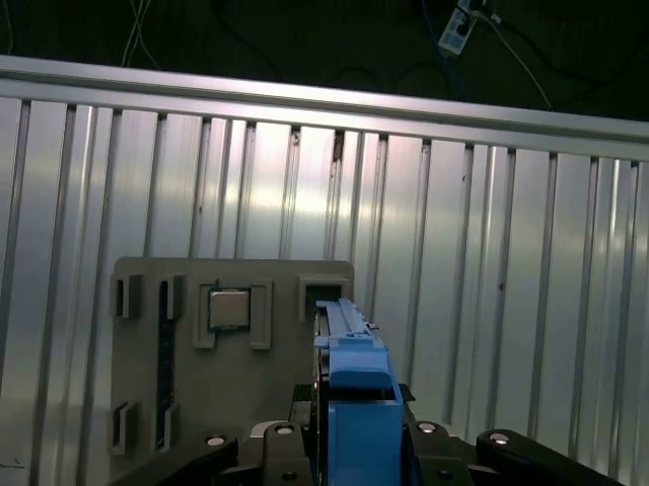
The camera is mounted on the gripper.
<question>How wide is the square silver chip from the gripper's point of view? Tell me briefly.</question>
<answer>The physical width of the square silver chip comes out to 3.3 cm.</answer>
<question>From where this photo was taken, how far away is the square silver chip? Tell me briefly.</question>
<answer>Along the camera's viewing axis, the square silver chip is 34.0 cm out.</answer>
